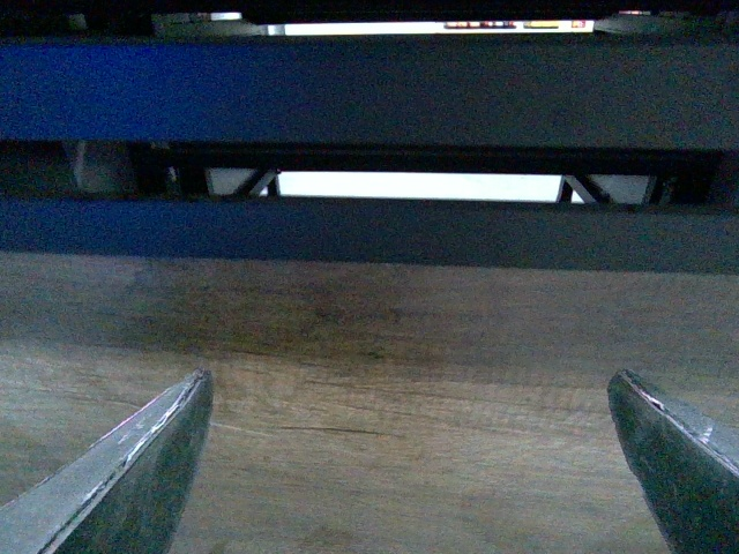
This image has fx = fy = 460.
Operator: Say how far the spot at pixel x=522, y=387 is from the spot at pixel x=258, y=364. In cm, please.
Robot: About 14.7 cm.
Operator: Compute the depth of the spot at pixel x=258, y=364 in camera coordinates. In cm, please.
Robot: It's about 26.1 cm away.
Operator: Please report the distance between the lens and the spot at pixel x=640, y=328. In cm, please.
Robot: About 21.8 cm.
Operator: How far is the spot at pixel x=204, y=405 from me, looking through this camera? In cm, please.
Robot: I'd say 9.6 cm.
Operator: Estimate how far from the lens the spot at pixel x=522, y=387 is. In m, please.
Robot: 0.249 m.
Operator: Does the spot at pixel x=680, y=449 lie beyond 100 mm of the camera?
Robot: No
